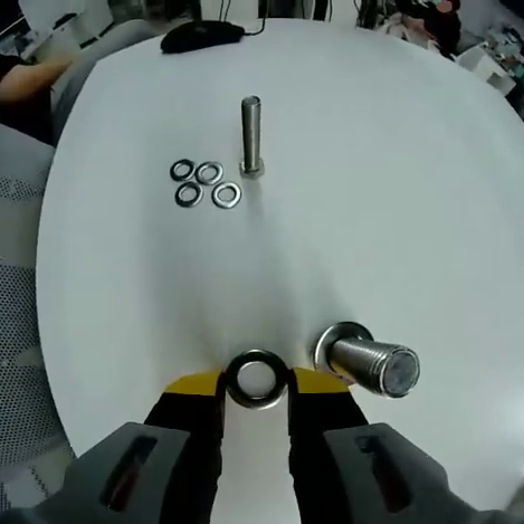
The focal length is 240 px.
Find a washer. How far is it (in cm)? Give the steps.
Position in the image: (222, 203)
Edges: (212, 195), (240, 195)
Apparent size = 240 - 212 = 28 px
Actual size ≈ 1.7 cm
Distance from the camera = focal length · actual size / apparent size = 240 · 1.7 / 28 = 14.6 cm
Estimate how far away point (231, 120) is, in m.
0.157
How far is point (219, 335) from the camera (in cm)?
12.2
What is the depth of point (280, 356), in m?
0.118
